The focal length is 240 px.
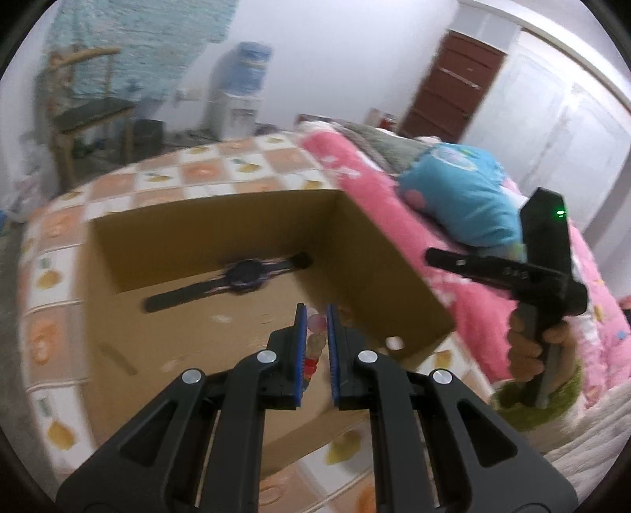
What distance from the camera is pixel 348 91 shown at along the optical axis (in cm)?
195.6

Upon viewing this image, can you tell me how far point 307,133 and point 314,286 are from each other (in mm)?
518

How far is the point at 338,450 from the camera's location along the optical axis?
0.185m

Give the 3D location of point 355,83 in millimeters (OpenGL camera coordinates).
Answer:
(366, 1617, -1916)

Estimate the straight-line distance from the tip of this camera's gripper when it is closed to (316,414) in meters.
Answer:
0.153

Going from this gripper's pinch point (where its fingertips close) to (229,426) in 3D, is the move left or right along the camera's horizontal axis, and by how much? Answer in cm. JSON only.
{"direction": "left", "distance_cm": 2.1}

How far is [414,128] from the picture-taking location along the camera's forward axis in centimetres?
255.5

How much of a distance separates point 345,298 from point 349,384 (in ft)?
0.865

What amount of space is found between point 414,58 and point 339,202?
288.8cm

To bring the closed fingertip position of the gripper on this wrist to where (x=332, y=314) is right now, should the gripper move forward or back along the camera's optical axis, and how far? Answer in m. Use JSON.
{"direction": "back", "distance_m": 0.025}

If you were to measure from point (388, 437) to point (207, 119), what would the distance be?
6.558ft

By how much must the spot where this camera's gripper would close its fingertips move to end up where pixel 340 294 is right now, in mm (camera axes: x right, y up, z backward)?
(32, -24, -198)

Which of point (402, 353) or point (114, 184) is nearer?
point (402, 353)

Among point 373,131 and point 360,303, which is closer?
point 360,303

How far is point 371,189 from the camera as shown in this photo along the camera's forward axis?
1.752ft

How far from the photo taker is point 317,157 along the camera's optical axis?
61.1cm

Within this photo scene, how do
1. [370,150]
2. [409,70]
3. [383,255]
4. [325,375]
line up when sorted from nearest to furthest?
[325,375] < [383,255] < [370,150] < [409,70]

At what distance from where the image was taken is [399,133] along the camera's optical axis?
8.978 ft

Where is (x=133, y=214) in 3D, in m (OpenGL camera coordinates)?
(-0.163, 0.033, -0.168)

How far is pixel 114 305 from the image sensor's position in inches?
6.95

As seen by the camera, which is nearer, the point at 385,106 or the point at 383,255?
the point at 383,255

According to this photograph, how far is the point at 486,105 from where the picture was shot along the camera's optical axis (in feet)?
5.884

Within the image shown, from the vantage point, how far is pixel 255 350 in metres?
0.236

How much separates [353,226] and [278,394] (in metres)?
0.258

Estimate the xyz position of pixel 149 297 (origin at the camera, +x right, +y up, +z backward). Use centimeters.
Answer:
(-19.0, -5.2, -22.3)

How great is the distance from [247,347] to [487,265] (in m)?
0.243

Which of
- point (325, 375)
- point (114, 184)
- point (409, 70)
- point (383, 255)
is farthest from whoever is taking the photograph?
point (409, 70)
